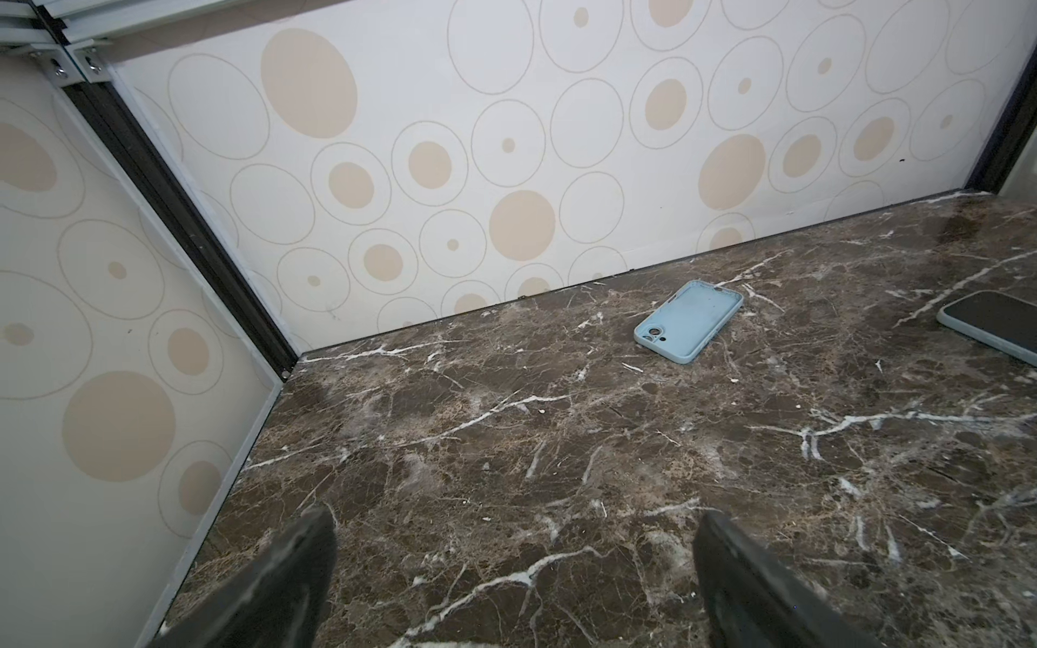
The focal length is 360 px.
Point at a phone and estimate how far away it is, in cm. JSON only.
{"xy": [678, 329], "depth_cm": 45.8}
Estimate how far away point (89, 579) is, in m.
0.32
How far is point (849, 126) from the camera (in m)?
0.54
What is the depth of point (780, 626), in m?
0.07
